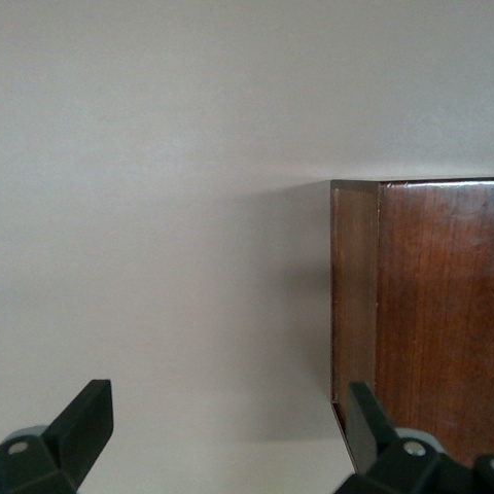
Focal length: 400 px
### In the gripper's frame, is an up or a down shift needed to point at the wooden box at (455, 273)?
up

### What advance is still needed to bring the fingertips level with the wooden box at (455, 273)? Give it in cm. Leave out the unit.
20.9

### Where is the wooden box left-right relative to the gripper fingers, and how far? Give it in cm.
right: 19.7

